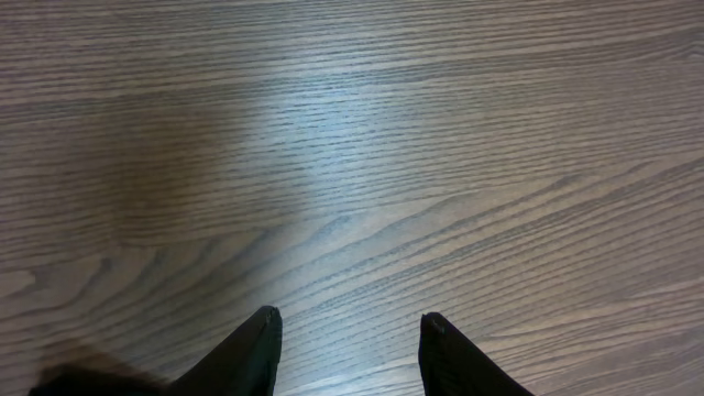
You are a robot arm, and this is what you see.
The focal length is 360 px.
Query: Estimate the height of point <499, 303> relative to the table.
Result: ~0 millimetres.
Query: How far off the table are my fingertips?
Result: ~144 millimetres.
